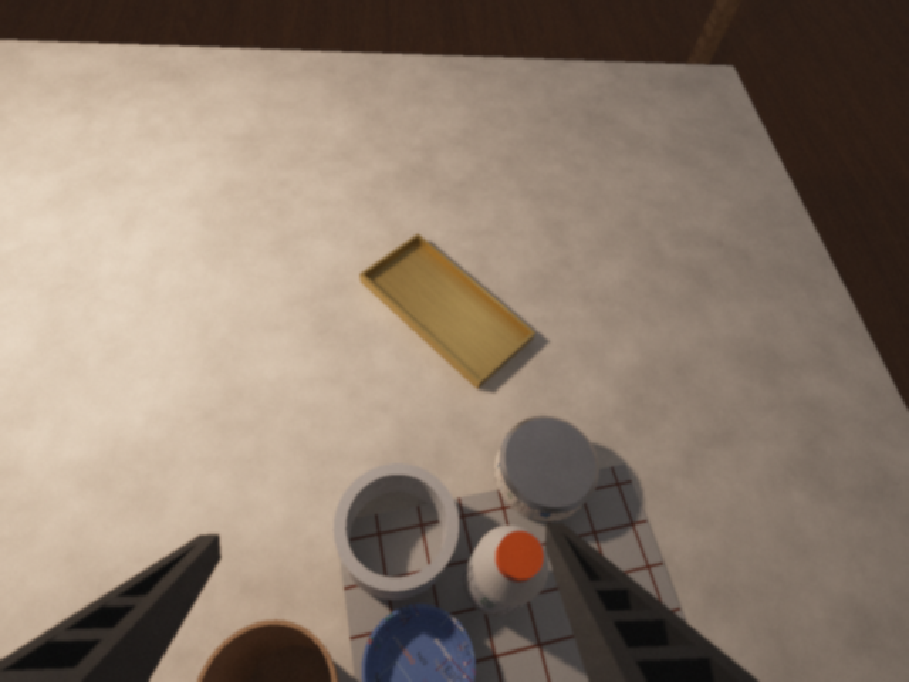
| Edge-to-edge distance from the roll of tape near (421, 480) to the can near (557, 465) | 0.048m |
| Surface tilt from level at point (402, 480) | 89 degrees |
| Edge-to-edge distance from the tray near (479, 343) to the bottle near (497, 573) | 0.144m |
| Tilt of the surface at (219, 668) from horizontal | 87 degrees |
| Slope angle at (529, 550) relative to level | 0 degrees |
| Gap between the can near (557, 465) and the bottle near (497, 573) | 0.031m |
